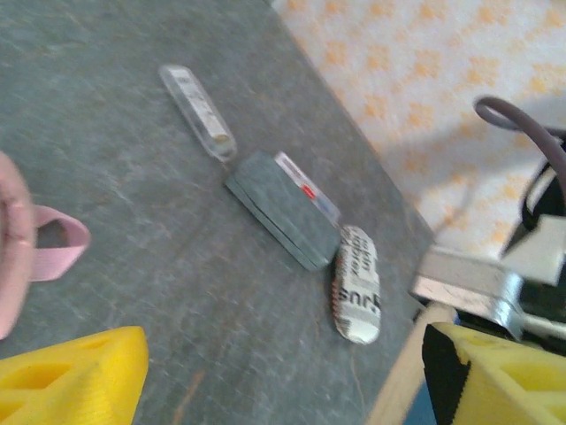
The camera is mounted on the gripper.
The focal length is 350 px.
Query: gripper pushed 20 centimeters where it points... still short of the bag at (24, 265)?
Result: No
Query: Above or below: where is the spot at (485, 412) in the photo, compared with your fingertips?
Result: Below
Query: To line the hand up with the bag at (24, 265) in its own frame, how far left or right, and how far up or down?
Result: 0.163 meters to the left and 0.052 meters down
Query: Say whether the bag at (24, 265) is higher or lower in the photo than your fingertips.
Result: Higher
